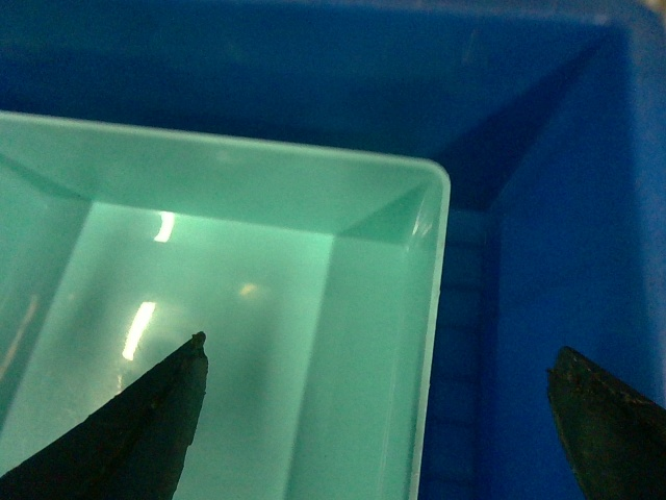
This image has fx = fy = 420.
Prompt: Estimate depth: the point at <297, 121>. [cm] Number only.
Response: 23.6

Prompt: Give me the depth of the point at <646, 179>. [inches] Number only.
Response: 5.2

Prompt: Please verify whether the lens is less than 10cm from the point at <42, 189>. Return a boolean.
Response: false

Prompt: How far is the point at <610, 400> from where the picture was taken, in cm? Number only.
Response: 8.0

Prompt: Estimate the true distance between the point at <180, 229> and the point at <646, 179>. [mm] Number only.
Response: 281

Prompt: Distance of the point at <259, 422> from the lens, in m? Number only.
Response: 0.270

